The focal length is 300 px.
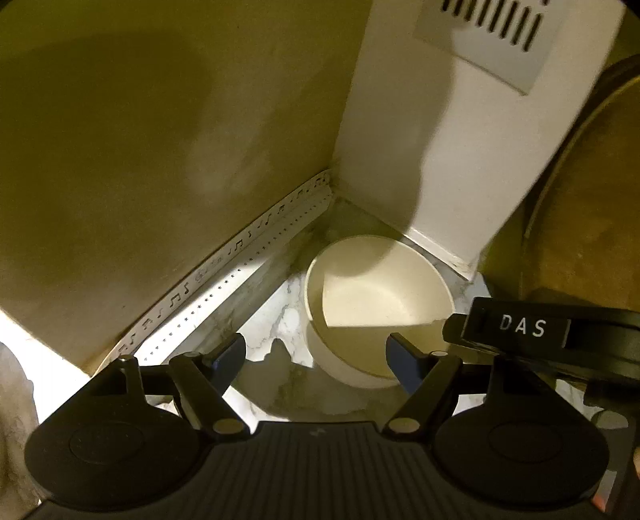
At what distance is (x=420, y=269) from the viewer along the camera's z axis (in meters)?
0.233

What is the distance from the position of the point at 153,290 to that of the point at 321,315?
0.142 metres

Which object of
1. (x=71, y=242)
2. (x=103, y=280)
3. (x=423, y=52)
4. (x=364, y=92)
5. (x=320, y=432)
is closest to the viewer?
(x=320, y=432)

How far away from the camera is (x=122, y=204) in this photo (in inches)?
3.85

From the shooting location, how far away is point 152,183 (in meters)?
0.106

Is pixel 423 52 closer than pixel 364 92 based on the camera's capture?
Yes

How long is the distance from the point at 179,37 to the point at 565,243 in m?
0.254

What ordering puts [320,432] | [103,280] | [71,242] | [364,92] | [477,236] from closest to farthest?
[320,432] < [71,242] < [103,280] < [364,92] < [477,236]

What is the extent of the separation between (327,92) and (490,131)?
11.3 centimetres

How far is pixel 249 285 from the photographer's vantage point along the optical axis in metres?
0.210

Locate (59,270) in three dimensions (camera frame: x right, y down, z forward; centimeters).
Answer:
(-9.7, 0.2, 8.2)

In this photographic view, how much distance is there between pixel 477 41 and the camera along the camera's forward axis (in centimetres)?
12.4

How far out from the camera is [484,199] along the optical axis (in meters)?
0.195

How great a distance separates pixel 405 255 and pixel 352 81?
5.72 inches

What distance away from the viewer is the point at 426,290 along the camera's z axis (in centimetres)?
23.3

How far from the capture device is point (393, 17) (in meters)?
0.141

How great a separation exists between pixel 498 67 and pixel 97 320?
26.3cm

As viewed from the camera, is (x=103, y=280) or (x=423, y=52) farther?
(x=423, y=52)

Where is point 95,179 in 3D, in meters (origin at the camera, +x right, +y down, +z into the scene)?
(-0.077, -0.030, 0.080)

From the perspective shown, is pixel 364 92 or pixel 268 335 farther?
pixel 268 335

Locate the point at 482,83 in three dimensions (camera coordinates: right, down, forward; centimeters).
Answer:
(10.5, -11.6, 14.2)

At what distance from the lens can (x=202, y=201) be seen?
14.2 cm

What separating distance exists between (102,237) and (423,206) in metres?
0.223
